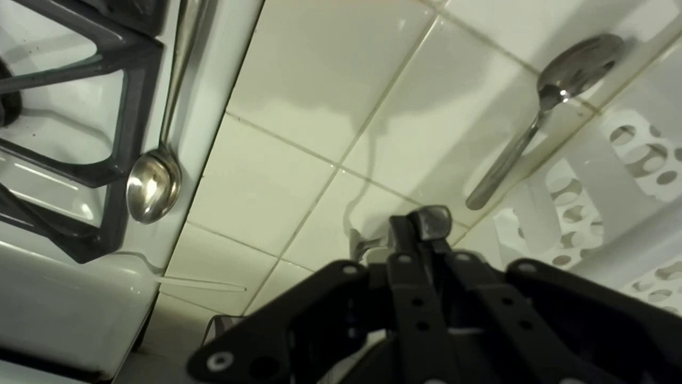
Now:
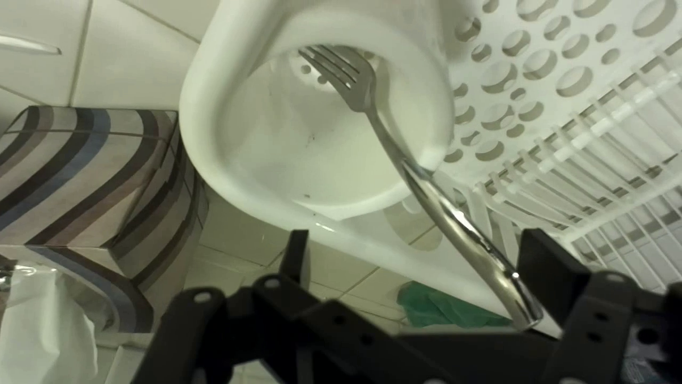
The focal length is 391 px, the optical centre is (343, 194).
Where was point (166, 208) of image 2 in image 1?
out of view
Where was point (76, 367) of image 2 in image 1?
out of view
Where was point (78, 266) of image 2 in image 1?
out of view
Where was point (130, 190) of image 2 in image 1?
out of view
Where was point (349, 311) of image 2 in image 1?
on the gripper
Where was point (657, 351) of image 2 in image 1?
on the gripper
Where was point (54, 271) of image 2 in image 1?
out of view
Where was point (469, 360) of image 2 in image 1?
on the gripper
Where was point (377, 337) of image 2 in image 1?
on the gripper
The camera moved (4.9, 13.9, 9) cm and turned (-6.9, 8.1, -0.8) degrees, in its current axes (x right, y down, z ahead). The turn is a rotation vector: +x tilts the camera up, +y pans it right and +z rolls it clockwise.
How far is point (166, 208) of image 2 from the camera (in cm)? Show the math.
Match in image 1: out of view, so can't triangulate
Depth by eye ≈ 27.4 cm
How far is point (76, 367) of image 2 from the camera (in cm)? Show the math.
Match in image 1: out of view, so can't triangulate
Depth by eye ≈ 22.4 cm
